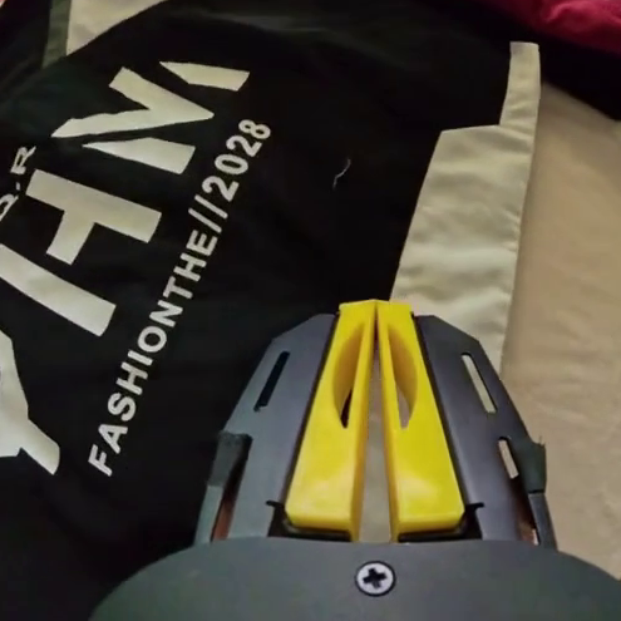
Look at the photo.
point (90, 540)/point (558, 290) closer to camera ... point (90, 540)
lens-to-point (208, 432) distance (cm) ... 14.0
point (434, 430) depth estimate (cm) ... 7.2
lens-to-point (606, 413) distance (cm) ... 15.8
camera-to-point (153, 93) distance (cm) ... 20.4
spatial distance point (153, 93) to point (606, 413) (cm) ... 36.0
